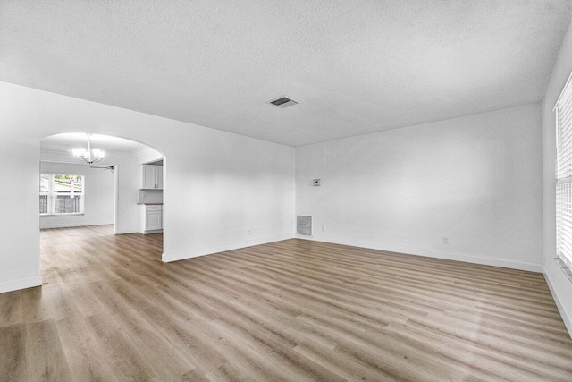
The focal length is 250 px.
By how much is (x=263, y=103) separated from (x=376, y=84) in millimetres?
1652

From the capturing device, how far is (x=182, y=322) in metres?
2.42

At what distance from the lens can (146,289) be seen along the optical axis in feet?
10.8

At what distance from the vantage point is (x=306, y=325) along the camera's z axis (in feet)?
7.72

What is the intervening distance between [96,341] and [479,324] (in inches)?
133

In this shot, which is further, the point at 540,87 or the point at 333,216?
the point at 333,216

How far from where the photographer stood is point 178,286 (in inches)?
134

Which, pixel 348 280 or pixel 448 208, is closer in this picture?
pixel 348 280

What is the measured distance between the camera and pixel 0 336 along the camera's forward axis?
218cm

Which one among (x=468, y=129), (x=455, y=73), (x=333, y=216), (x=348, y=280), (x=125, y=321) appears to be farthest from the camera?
(x=333, y=216)

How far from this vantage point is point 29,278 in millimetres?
3375

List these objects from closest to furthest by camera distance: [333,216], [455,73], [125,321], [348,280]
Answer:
[125,321], [455,73], [348,280], [333,216]

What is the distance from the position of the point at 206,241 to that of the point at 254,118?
8.91 feet

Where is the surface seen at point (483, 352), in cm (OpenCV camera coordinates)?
(150, 123, 194)

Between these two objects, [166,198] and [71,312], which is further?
[166,198]

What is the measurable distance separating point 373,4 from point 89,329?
359 centimetres

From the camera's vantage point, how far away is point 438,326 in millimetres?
2309

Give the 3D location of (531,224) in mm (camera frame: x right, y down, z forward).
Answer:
(3893, 539, 4027)

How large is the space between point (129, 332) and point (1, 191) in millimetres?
2719

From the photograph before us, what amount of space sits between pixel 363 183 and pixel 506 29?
4.02 meters

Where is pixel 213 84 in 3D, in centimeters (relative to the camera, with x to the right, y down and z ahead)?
(-94, -137, 327)

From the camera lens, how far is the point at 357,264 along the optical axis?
4449mm

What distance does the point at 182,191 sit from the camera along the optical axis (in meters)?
4.99
